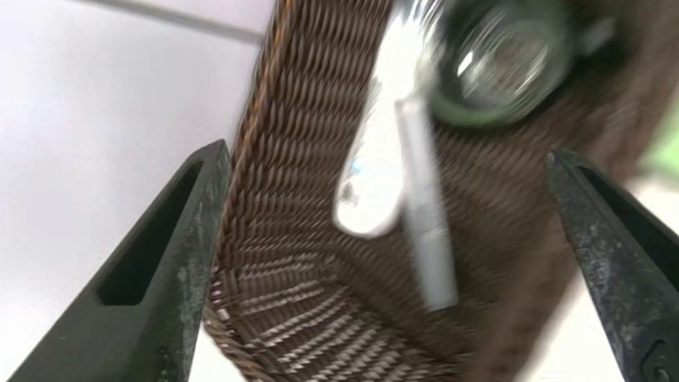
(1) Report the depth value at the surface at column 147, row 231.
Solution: The surface at column 147, row 231 sits about 3.7 inches away.
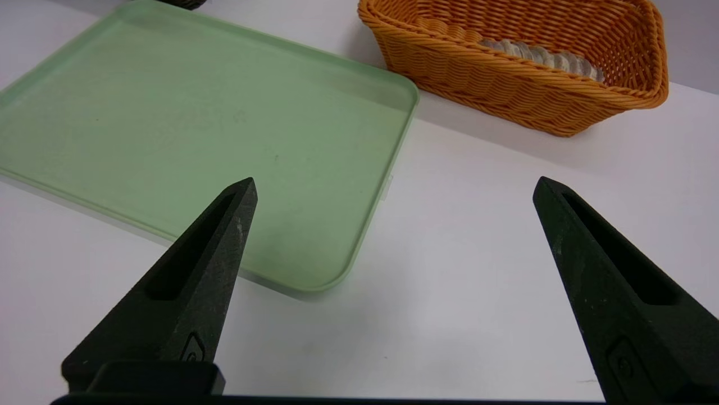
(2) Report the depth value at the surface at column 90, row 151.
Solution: The surface at column 90, row 151 sits about 13.2 inches away.
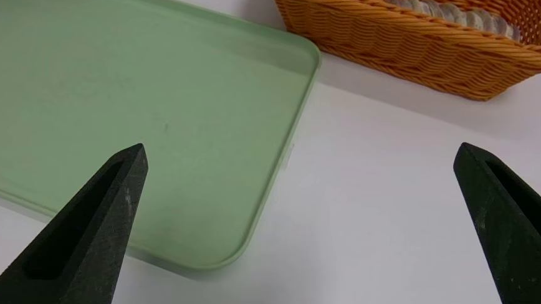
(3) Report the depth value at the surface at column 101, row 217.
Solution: The surface at column 101, row 217 sits about 3.3 inches away.
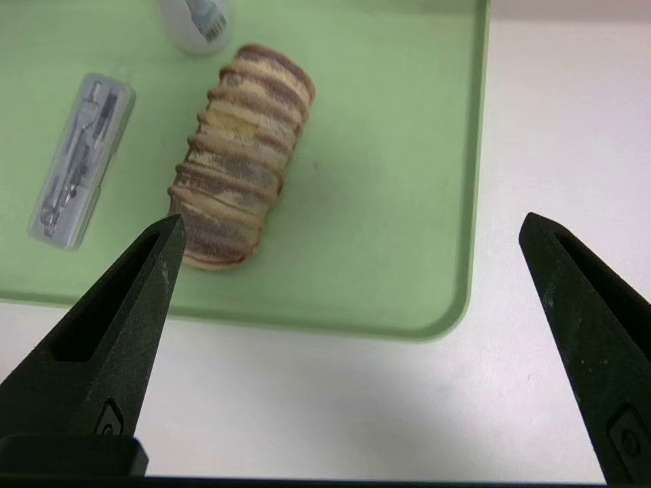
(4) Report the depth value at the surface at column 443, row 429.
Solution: The surface at column 443, row 429 sits about 11.7 inches away.
